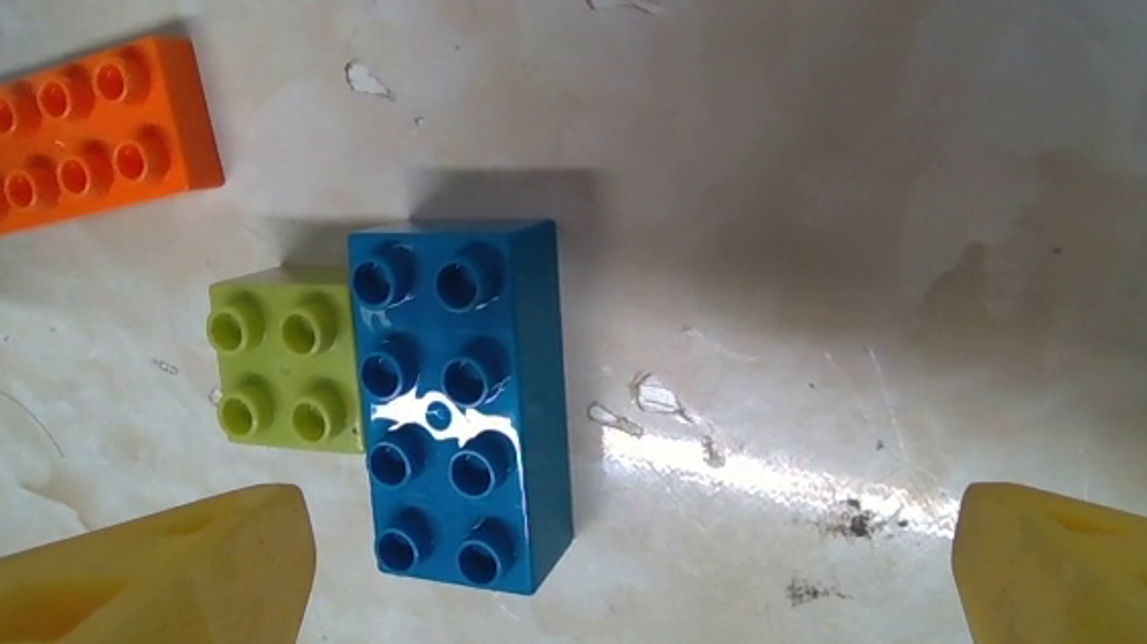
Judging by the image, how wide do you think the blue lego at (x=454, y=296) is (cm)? 3.5 cm
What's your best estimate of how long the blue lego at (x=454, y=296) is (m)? 0.062 m
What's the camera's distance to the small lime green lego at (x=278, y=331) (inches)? 5.6 in
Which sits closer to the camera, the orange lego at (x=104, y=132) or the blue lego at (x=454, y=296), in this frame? the blue lego
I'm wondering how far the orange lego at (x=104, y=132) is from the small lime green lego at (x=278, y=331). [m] 0.064 m
